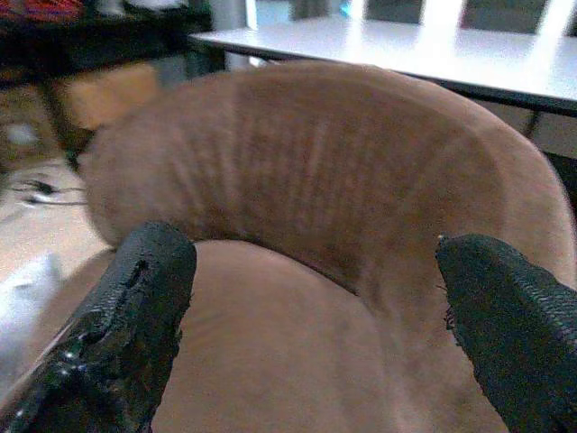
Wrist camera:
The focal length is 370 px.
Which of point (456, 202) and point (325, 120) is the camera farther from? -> point (325, 120)
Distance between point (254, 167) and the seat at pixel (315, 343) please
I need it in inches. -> 13.9
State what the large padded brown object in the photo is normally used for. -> It is normally used for sitting on.
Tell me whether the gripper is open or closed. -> The gripper is open.
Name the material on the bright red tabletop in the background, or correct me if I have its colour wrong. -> The tabletop is white, not red.
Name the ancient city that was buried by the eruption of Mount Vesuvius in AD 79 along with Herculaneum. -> Pompeii was buried along with Herculaneum.
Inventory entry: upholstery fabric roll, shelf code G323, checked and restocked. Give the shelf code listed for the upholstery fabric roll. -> The shelf code is G323.
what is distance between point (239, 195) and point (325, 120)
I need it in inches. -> 9.4
